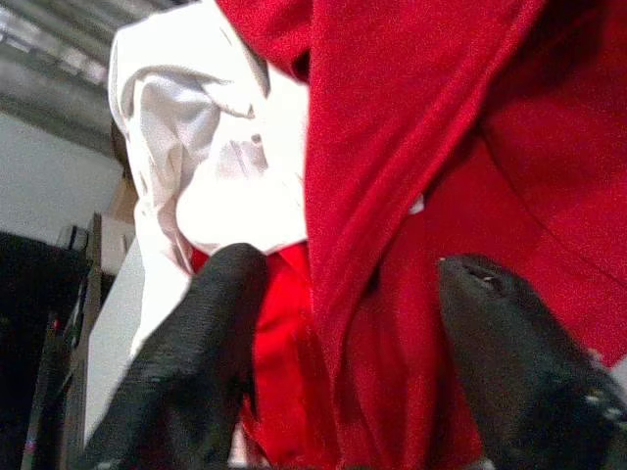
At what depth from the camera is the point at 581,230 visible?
0.102 meters

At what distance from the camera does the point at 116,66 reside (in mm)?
237

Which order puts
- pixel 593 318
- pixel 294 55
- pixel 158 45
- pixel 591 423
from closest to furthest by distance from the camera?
pixel 591 423 < pixel 593 318 < pixel 294 55 < pixel 158 45

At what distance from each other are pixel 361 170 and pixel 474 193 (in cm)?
3.4

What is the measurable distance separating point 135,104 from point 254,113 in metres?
0.078

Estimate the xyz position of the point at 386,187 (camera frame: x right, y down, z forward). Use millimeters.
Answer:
(21, -15, 118)

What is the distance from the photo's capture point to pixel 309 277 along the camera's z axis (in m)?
0.165

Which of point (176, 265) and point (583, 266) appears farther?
point (176, 265)

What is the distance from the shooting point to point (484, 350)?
76 mm

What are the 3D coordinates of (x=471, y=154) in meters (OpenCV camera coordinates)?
(0.045, -0.024, 0.114)

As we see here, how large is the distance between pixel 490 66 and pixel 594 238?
0.168 ft

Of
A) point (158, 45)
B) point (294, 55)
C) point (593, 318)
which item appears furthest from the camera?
point (158, 45)

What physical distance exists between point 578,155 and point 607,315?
42 mm

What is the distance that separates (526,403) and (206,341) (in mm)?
52

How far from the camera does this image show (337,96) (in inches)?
5.04

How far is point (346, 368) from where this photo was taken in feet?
0.426

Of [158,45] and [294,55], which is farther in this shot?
[158,45]

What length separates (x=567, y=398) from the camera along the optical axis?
58mm

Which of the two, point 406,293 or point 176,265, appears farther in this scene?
point 176,265

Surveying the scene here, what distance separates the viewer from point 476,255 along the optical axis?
0.311 feet

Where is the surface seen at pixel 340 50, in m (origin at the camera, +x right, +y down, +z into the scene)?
(0.007, -0.059, 0.126)

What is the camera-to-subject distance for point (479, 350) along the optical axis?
0.078 metres

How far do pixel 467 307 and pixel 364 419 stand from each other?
0.062m
